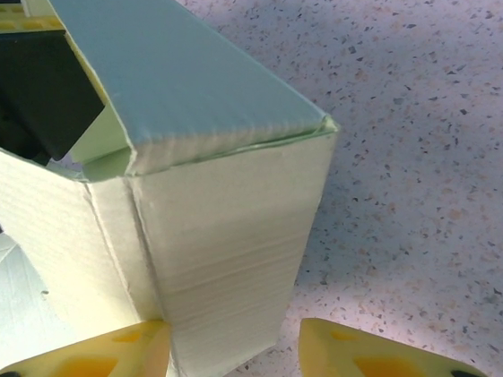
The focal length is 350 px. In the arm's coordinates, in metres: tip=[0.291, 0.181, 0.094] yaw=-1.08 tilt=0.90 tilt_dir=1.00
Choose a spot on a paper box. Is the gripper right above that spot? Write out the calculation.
Paper box: at (182, 227)
Going straight down, the gripper lands at: (327, 324)
Gap right in the picture ~ 0.003 m
Gap up in the picture ~ 0.023 m
Picture right, in the arm's axes = (cos(yaw), sin(yaw)) = (cos(-1.08), sin(-1.08)) = (0.471, -0.882)
Picture up, in the arm's axes = (-sin(yaw), cos(yaw)) = (0.882, 0.471)
Move = gap right * picture right + gap up * picture up = 0.003 * (0.471, -0.882) + 0.023 * (0.882, 0.471) = (0.022, 0.008) m
Goal = tip + move = (0.291, 0.181) + (0.022, 0.008) = (0.313, 0.189) m
Distance to move = sqrt(0.022**2 + 0.008**2) = 0.023 m
Lined up (within 0.02 m)? 0.023 >= 0.02, so no
